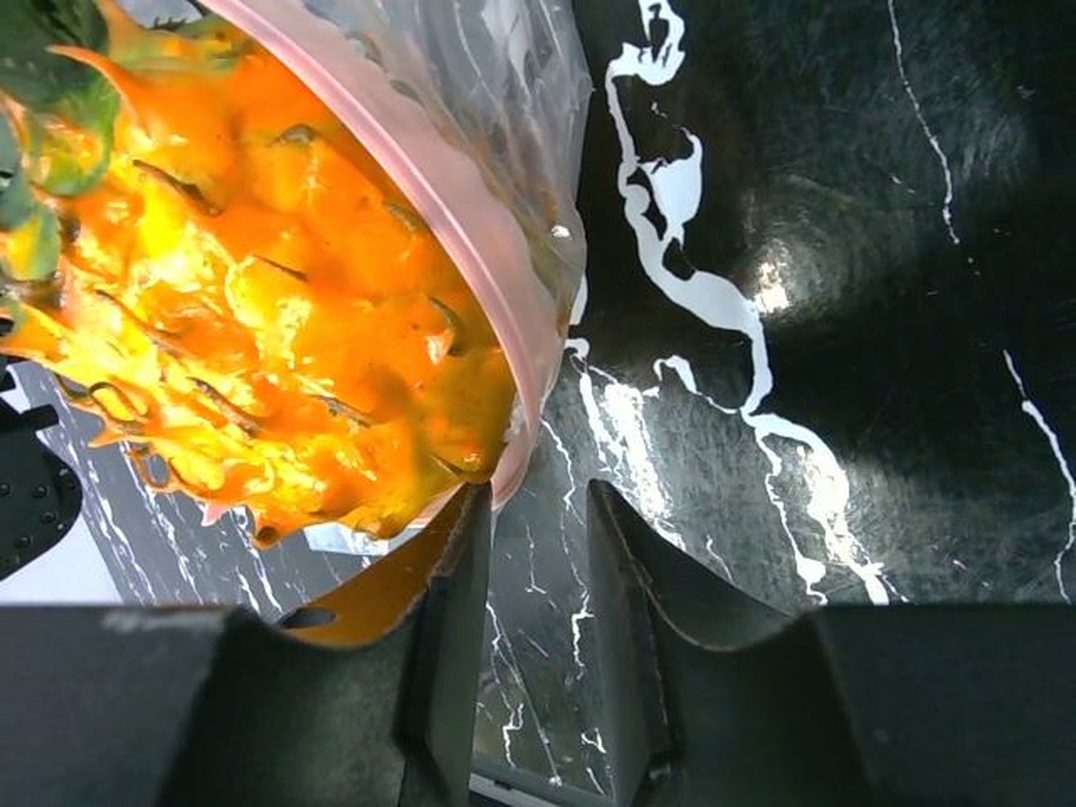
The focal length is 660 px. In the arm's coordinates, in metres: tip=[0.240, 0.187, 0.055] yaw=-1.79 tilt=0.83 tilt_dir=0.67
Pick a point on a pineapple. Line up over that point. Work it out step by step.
Pineapple: pixel (226, 284)
Going straight down, the gripper lands at: (644, 432)
Offset right in the image ~ -0.026 m
Offset up in the image ~ 0.053 m
Image right, in the arm's axes = (cos(yaw), sin(yaw)) = (cos(-1.79), sin(-1.79)) = (-0.217, -0.976)
Image up, in the arm's axes = (-sin(yaw), cos(yaw)) = (0.976, -0.217)
Move = offset right * image right + offset up * image up = -0.026 * (-0.217, -0.976) + 0.053 * (0.976, -0.217) = (0.057, 0.014) m
Target = tip + move = (0.240, 0.187) + (0.057, 0.014) = (0.297, 0.201) m
Length of the move = sqrt(0.057**2 + 0.014**2) = 0.059 m
Lined up before the move (within 0.02 m)? 0.059 >= 0.02, so no
